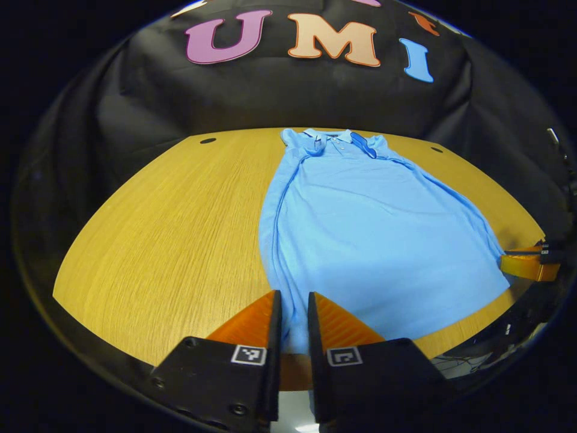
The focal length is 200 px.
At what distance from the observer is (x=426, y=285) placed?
0.469 feet

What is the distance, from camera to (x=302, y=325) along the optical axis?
0.12 meters

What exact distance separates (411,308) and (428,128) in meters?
0.85

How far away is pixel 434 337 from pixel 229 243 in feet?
0.78

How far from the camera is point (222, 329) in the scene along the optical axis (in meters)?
0.09

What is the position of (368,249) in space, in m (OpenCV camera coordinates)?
(0.084, 0.039, 0.186)

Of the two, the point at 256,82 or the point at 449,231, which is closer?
the point at 449,231

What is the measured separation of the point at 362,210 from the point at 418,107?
70.1 cm

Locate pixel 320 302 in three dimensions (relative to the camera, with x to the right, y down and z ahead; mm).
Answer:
(22, 70, 123)

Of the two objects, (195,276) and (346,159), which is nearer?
(195,276)

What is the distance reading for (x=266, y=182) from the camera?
0.30 metres

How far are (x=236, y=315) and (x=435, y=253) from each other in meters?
0.22

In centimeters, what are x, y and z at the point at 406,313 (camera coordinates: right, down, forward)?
(10.3, 9.7, 12.6)

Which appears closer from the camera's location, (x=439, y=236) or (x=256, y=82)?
(x=439, y=236)

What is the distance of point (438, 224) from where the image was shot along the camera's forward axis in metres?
0.21

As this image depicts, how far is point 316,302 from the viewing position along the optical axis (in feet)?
0.41

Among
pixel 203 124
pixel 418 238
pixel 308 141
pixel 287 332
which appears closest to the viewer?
pixel 287 332

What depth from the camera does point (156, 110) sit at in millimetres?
483

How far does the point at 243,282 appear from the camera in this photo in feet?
0.53

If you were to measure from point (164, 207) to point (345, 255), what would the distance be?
266mm

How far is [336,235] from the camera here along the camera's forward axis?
203 mm

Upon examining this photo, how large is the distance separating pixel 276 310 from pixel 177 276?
11.6cm

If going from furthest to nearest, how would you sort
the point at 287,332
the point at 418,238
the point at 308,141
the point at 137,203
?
the point at 308,141
the point at 137,203
the point at 418,238
the point at 287,332
